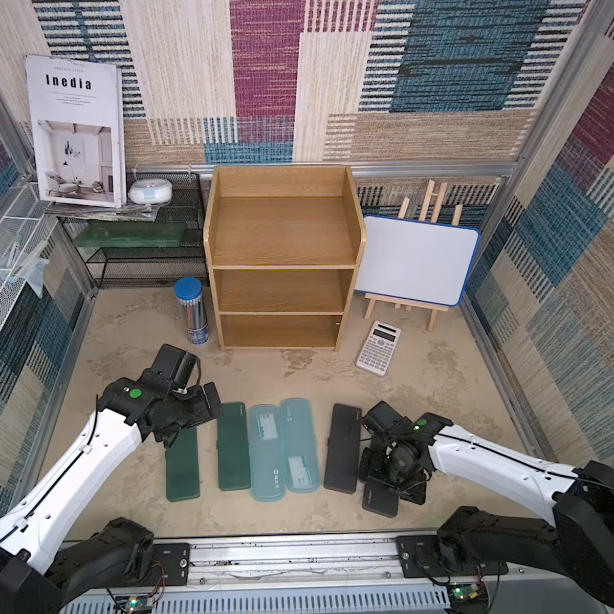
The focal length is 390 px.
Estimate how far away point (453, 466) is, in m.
0.574
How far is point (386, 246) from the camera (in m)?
1.009
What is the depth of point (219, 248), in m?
0.858
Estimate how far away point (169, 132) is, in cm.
89.6
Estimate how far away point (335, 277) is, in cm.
100.7
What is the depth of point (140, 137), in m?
0.905
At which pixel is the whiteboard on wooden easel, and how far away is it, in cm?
(425, 263), 101.1 cm
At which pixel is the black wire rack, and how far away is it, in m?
(173, 247), 0.959 m
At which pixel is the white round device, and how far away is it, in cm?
(142, 191), 87.8 cm
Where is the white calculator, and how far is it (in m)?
(377, 353), 1.042 m
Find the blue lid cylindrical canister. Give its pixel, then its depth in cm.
(188, 290), 93.8 cm
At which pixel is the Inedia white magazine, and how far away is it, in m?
(80, 128), 0.793 m
